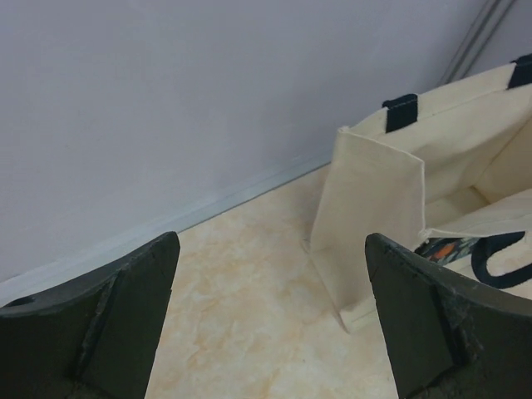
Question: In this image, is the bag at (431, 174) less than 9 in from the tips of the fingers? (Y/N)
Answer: N

